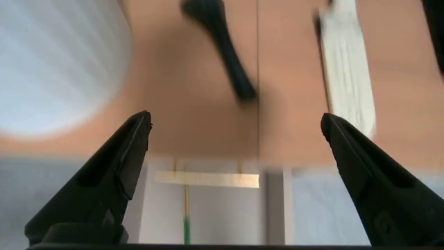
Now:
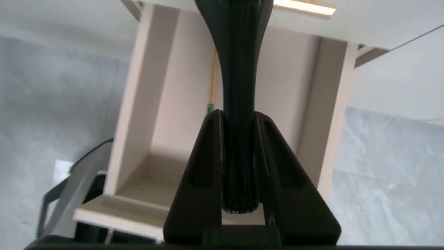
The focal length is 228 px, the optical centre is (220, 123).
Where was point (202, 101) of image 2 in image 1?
[177, 212]
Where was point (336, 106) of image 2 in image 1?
[286, 208]
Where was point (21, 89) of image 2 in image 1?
out of view
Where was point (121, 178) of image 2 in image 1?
out of view
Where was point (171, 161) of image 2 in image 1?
out of view
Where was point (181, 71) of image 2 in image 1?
[155, 189]
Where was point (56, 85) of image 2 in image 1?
[22, 204]
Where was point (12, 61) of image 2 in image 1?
out of view
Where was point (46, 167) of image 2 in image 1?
out of view
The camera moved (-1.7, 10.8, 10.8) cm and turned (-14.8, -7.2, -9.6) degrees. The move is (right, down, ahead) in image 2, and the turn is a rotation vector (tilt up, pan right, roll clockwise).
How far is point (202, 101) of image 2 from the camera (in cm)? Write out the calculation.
In image 1: (177, 212)
Lens distortion: small
With the camera's turn undone = (177, 212) rotated by (14.8, 7.2, 9.6) degrees = (199, 143)
Shift in y = 143 - 101 = 42 px
Pixels from centre = 143 - 123 = 20 px
Depth = (focal length × move down - pixels from centre × move ahead) / shift = (228 × 10.8 - 20 × 10.8) / 42 = (2462.4 - 216) / 42 = 2246.4 / 42 = 53.5 cm
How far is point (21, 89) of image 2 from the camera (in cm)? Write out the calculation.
In image 1: out of view, so can't triangulate
Estimated depth ≈ 96.7 cm
